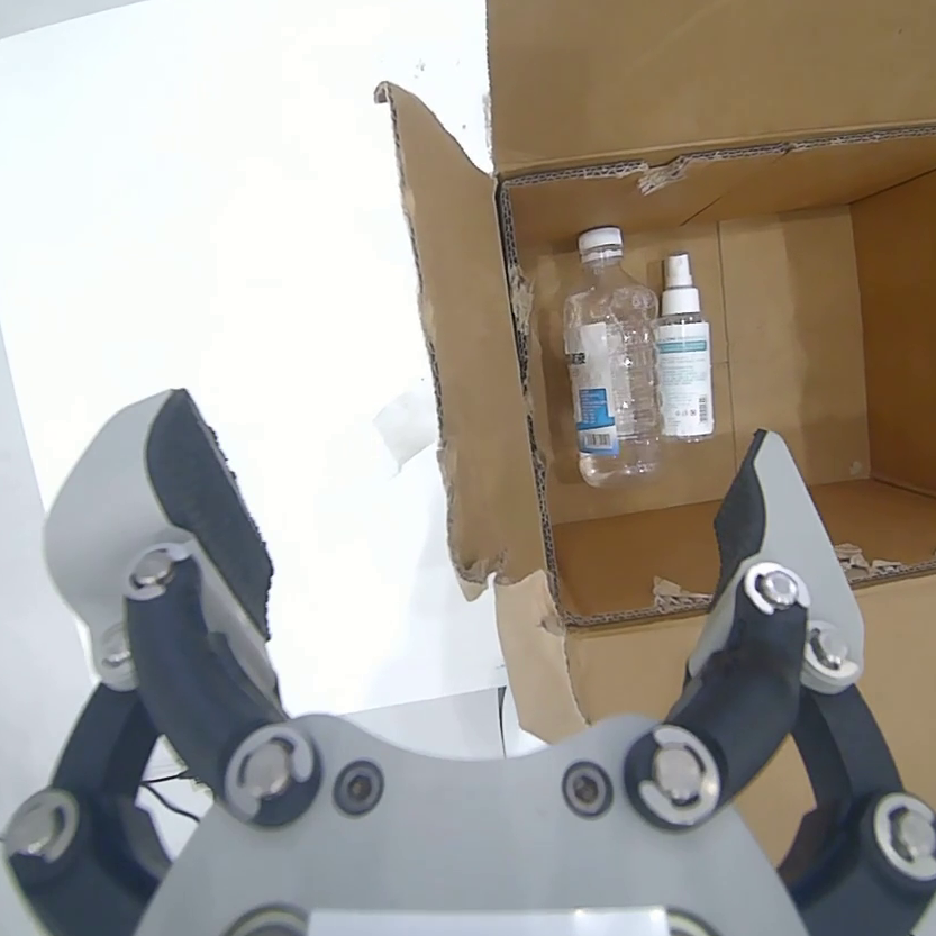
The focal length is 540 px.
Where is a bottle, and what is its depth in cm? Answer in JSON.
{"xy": [610, 316], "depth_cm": 38.0}
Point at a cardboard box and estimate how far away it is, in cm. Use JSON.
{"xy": [805, 69], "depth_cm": 22.3}
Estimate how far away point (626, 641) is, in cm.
28.1
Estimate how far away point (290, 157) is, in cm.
41.1
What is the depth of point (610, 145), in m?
0.243
